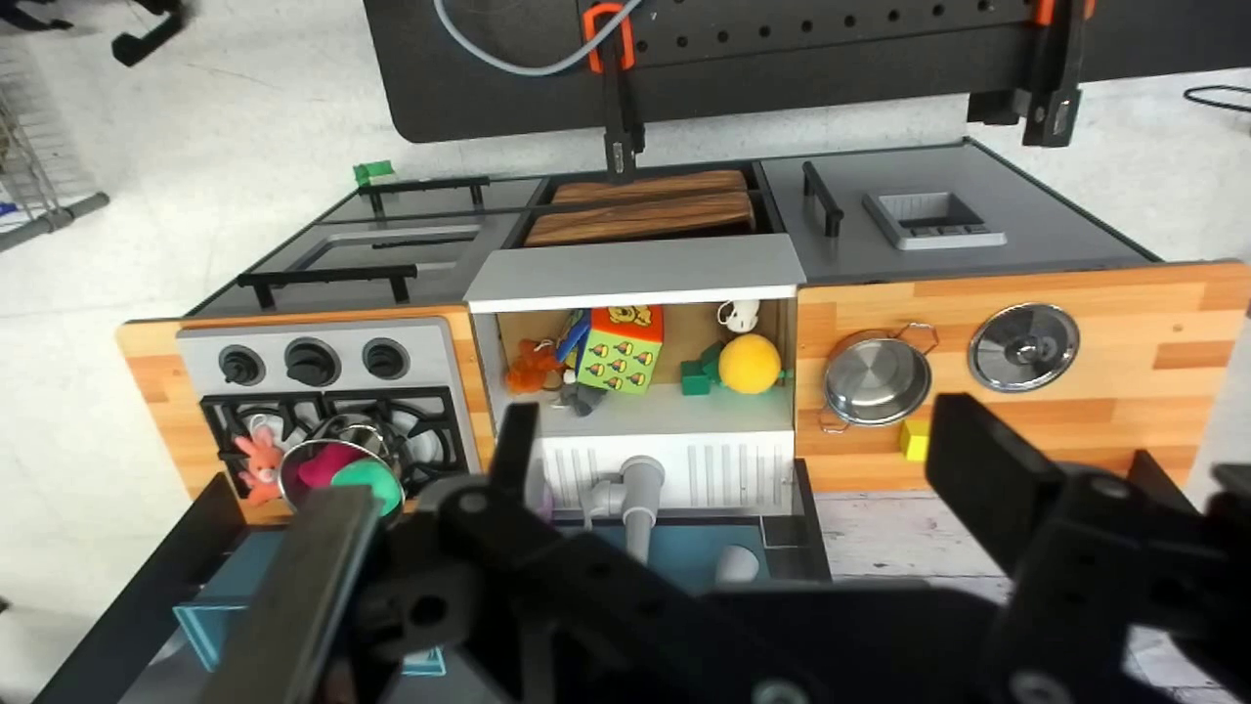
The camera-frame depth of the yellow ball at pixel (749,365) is 79 centimetres.
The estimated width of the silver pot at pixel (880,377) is 11 centimetres.
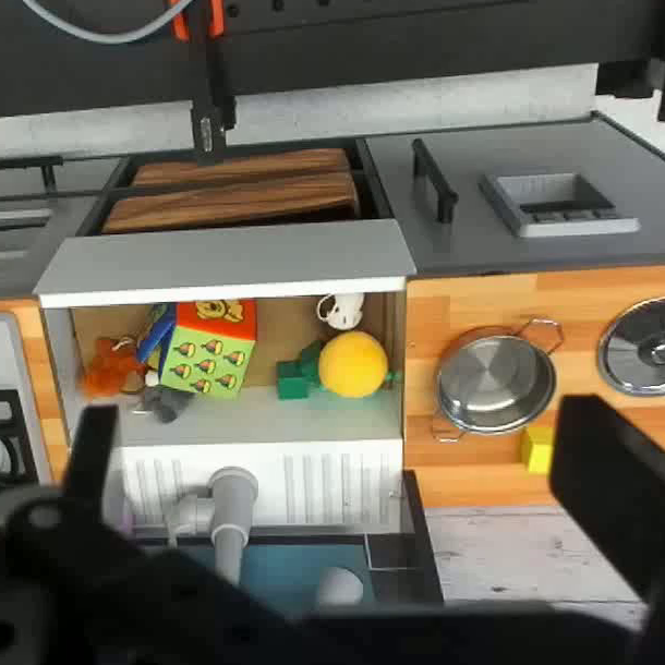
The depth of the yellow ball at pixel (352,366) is 79 centimetres.
